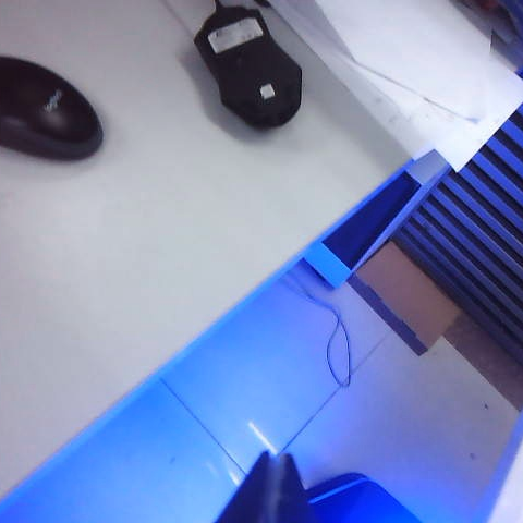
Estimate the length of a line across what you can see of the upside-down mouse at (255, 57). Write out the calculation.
Actual size ≈ 6.2 cm
Endpoints: (218, 85), (277, 42)
Size in pixels = √((277 - 218)² + (85 - 42)²) = 73 px
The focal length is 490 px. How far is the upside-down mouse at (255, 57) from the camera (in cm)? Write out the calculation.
Depth = focal length × actual size / size in pixels = 490 × 6.2 / 73 = 41.6 cm
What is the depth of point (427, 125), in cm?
50.5
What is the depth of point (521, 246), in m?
1.142
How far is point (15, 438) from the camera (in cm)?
26.4
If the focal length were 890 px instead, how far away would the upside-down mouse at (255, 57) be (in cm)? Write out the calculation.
Depth = focal length × actual size / size in pixels = 890 × 6.2 / 73 = 75.6 cm
